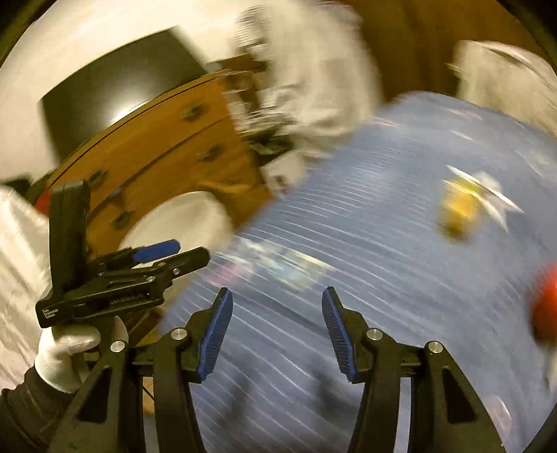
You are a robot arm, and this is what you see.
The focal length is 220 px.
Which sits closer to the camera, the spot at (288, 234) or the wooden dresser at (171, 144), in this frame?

The spot at (288, 234) sits closer.

